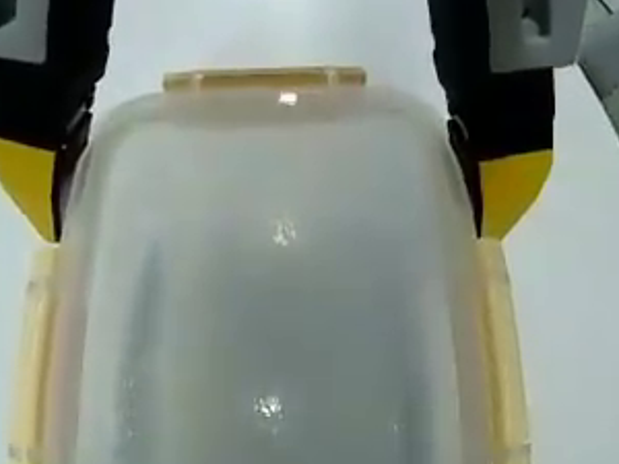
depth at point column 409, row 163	0.161 metres
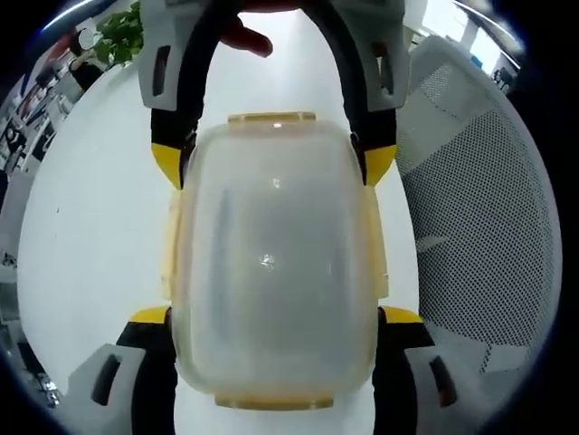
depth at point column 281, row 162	0.158 metres
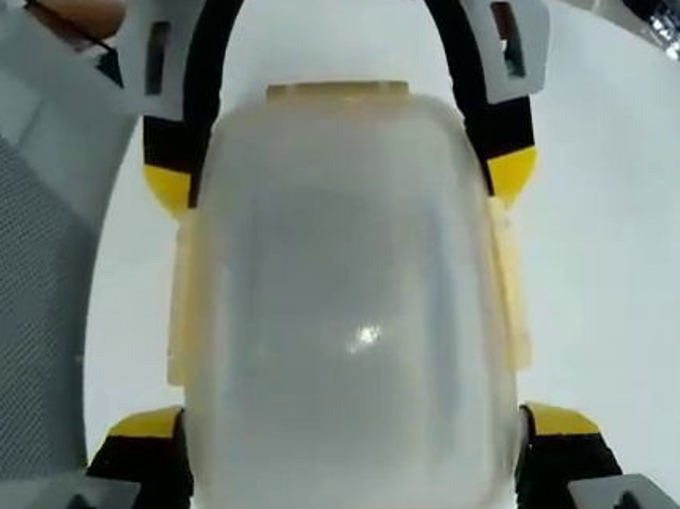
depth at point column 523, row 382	0.158 metres
